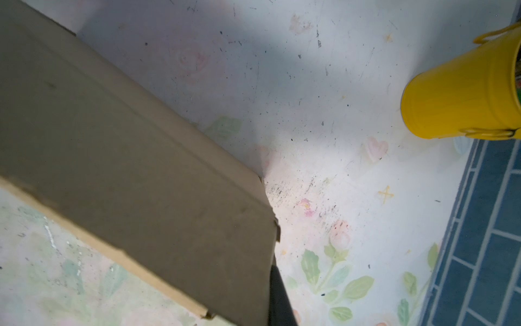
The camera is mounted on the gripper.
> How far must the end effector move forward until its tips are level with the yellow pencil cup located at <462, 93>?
0.149 m
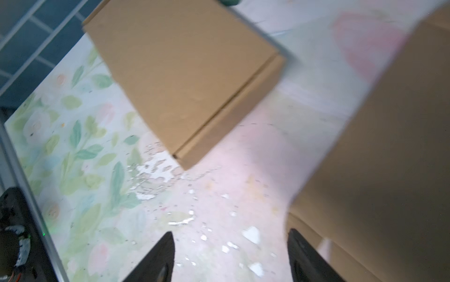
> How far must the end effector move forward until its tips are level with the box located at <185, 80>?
0.145 m
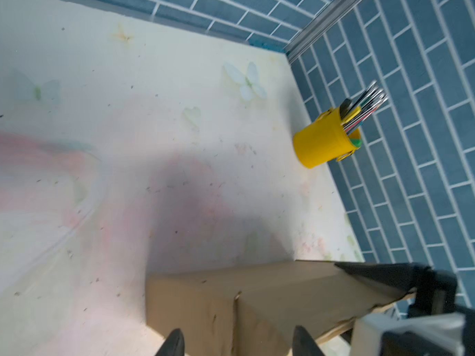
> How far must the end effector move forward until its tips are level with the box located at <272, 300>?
0.051 m
